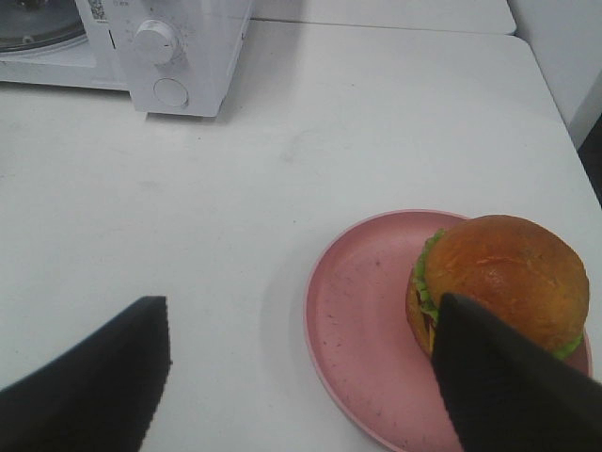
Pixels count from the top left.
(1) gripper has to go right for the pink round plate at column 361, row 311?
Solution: yes
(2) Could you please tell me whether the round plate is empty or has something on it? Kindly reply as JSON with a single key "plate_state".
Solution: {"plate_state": "has something on it"}
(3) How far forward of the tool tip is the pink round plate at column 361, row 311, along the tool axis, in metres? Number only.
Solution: 0.228
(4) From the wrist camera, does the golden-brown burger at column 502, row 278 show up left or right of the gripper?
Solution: right
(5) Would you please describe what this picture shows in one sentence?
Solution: A burger with a shiny brown bun sits on a pink plate on a white surface, with part of a white appliance with round knobs behind it and dark gripper fingers at the bottom edge.
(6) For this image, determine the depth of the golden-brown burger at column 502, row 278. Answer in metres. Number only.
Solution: 0.302
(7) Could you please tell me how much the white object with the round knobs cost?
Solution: Sorry, the photo can't show its price.
